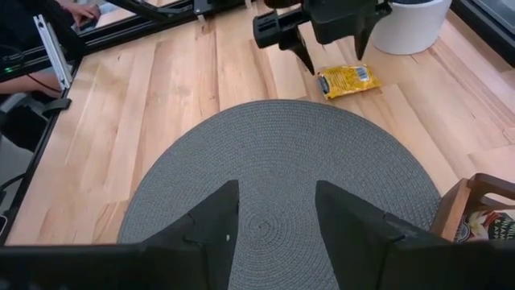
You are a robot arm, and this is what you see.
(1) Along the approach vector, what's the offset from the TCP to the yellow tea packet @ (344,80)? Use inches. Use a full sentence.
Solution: The remaining forward travel before the fingers are even with the yellow tea packet @ (344,80) is 11.0 in.
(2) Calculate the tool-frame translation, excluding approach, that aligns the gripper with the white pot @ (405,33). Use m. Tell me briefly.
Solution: It's 0.190 m to the right and 0.076 m up.
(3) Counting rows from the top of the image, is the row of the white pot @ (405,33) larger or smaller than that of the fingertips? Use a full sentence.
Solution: The row number is smaller for the white pot @ (405,33).
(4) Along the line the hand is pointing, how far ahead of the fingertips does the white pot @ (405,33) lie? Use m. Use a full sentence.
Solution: Moving straight along its axis, the tool tip reaches the level of the white pot @ (405,33) after 0.282 m.
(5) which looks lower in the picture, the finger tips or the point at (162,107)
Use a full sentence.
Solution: The finger tips are lower in the picture.
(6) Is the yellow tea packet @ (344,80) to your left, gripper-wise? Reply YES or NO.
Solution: NO.
